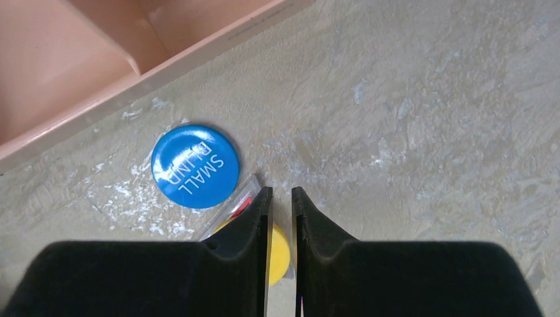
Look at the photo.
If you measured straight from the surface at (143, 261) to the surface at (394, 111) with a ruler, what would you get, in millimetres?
They're about 153 mm apart.
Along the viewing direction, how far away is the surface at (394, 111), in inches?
Around 6.3 in.
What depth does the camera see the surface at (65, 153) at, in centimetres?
Close to 16.5 cm.
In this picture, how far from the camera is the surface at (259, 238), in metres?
About 0.084 m.
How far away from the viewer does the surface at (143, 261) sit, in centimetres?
Roughly 3.4 cm from the viewpoint.
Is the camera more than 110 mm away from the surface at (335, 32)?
Yes.
